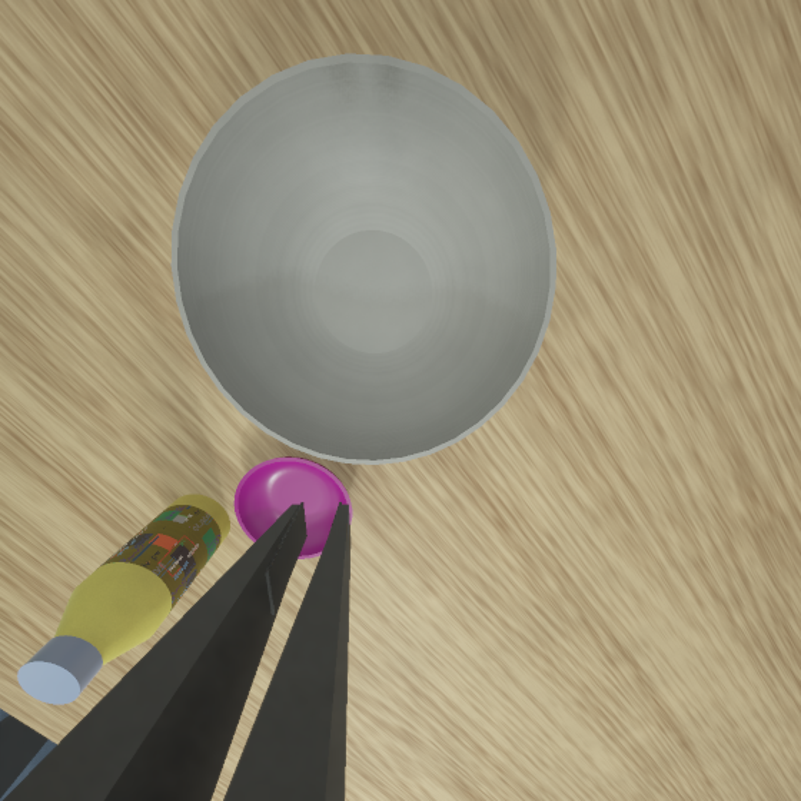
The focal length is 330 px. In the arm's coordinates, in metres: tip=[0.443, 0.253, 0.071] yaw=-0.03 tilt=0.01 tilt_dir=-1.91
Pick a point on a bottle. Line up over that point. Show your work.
Bottle: at (126, 598)
Going straight down, the gripper lands at: (359, 420)
Gap right in the image ≈ -0.130 m
Gap up in the image ≈ -0.085 m
Image right, in the arm's axes = (cos(yaw), sin(yaw)) = (cos(-0.03), sin(-0.03)) = (1.000, -0.030)
Image up, in the arm's axes = (-sin(yaw), cos(yaw)) = (0.030, 1.000)
Move = gap right × image right + gap up × image up = -0.130 × (1.000, -0.030) + (-0.085) × (0.030, 1.000) = (-0.133, -0.081) m
Target = tip + move = (0.443, 0.253) + (-0.133, -0.081) = (0.310, 0.172) m
Distance to move = √((-0.133)² + (-0.081)²) = 0.156 m
Lined up before moving (within 0.02 m)? 0.156 ≥ 0.02, so no
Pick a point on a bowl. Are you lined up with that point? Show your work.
Bowl: at (285, 489)
Going straight down, the gripper lands at: (359, 420)
Gap right in the image ≈ -0.067 m
Gap up in the image ≈ -0.069 m
Image right, in the arm's axes = (cos(yaw), sin(yaw)) = (cos(-0.03), sin(-0.03)) = (1.000, -0.030)
Image up, in the arm's axes = (-sin(yaw), cos(yaw)) = (0.030, 1.000)
Move = gap right × image right + gap up × image up = -0.067 × (1.000, -0.030) + (-0.069) × (0.030, 1.000) = (-0.069, -0.067) m
Target = tip + move = (0.443, 0.253) + (-0.069, -0.067) = (0.374, 0.186) m
Distance to move = √((-0.069)² + (-0.067)²) = 0.096 m
Lined up (within 0.02 m)? 0.096 ≥ 0.02, so no
